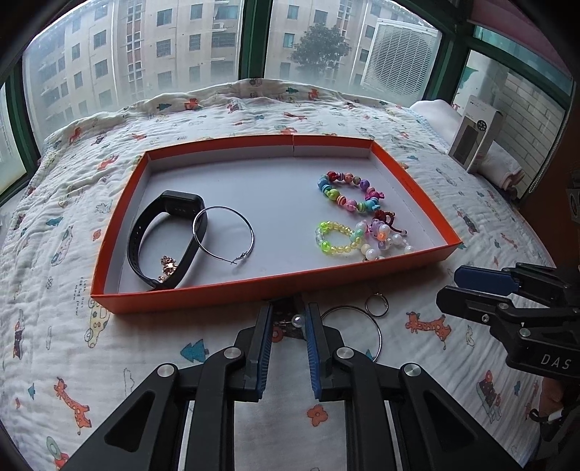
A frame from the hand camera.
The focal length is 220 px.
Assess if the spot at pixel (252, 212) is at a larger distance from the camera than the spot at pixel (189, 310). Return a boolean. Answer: true
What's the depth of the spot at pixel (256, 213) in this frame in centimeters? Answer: 19.5 cm
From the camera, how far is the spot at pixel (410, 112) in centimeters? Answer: 49.3 cm
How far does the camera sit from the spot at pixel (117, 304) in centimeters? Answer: 11.2 cm
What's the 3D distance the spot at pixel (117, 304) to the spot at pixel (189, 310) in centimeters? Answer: 5.2 cm
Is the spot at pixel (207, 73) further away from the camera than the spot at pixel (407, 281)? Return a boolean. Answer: true
